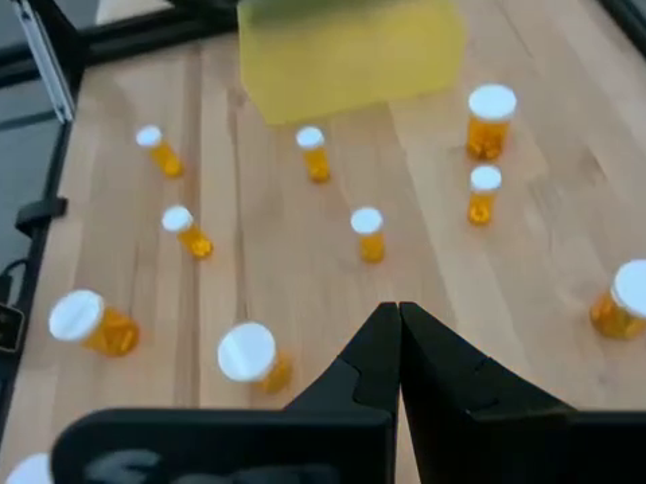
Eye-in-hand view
Seen from the wrist camera, the white cap at column 248, row 344 is offset from the fingertips by 91mm to the left.
Measured along the approach axis, the fingertips are short of the white cap at column 248, row 344 by 185mm.
